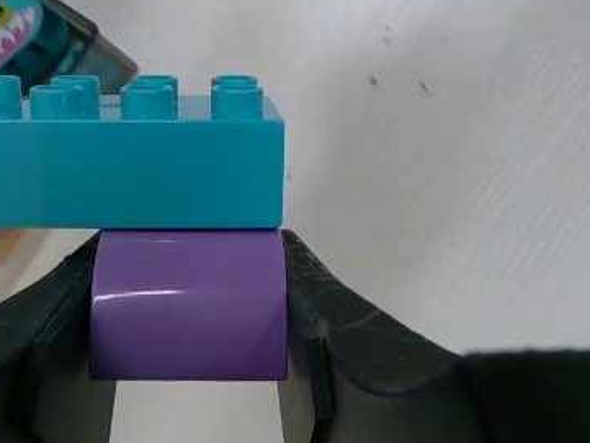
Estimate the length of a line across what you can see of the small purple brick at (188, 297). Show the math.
True size ≈ 2.4 cm
Edges: (188, 231), (188, 380)
Size in the image = 380 − 231 = 149 px
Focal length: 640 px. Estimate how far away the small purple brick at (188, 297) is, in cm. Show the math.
Distance from the camera = focal length × true size ÷ size in the image = 640 × 2.4 ÷ 149 = 10.3 cm
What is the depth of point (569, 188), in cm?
31.8
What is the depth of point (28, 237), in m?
0.396
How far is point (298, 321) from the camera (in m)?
0.096
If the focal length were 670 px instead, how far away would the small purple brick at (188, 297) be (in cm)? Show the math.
Distance from the camera = focal length × true size ÷ size in the image = 670 × 2.4 ÷ 149 = 10.8 cm
